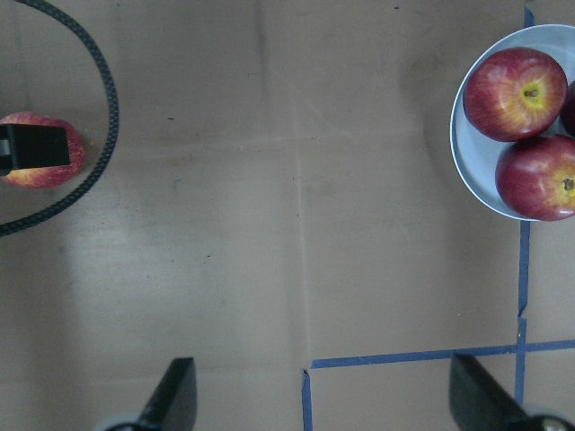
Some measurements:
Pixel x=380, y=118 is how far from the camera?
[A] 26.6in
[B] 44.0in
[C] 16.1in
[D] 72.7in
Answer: [C]
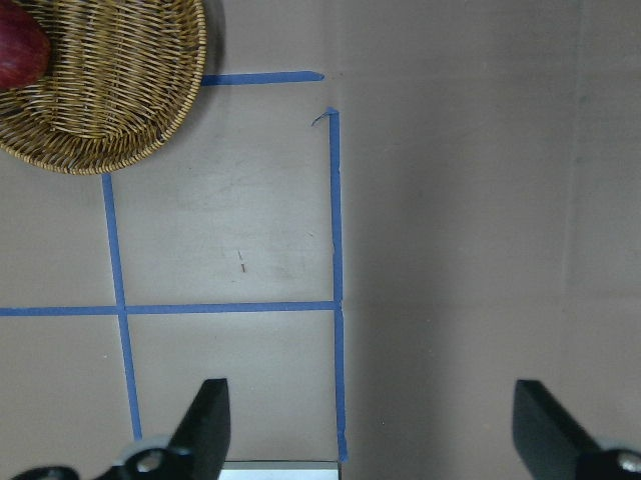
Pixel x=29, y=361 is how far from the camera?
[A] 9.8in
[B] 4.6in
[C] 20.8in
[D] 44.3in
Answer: [C]
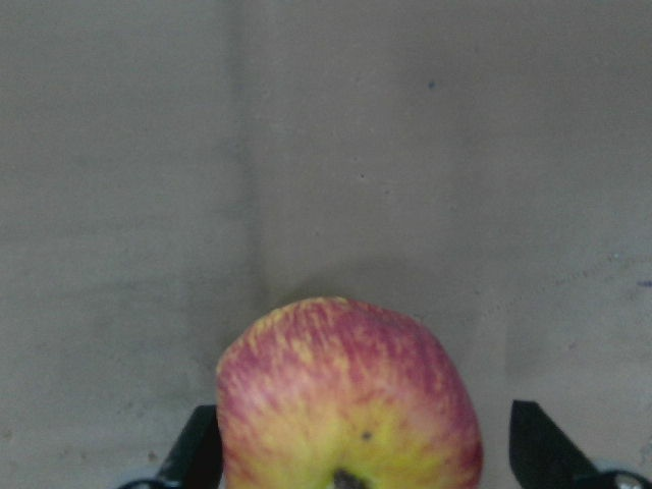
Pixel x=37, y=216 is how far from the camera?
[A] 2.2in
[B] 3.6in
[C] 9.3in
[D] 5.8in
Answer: [D]
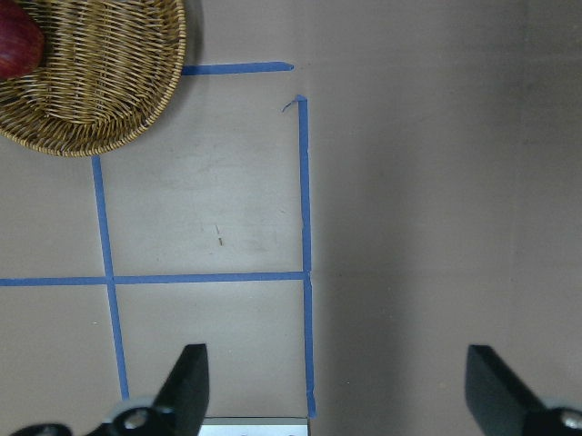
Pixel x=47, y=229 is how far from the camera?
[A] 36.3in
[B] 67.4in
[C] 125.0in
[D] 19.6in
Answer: [D]
